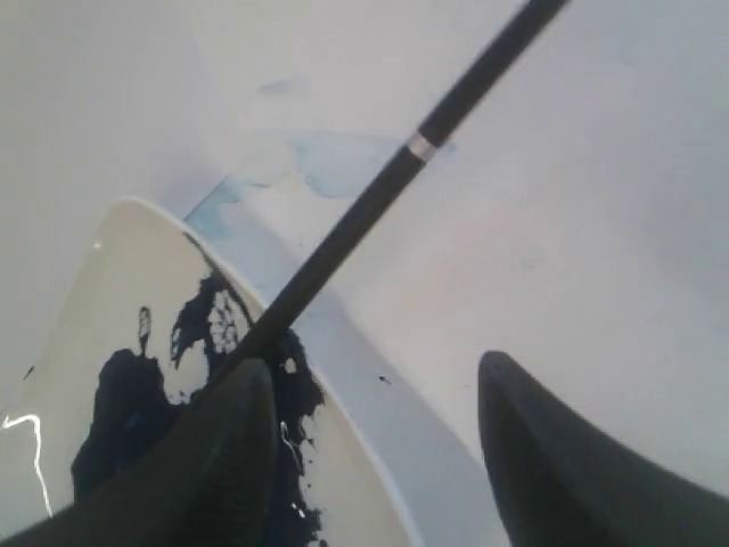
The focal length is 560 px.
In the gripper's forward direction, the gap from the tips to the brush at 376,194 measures 11.4 centimeters.
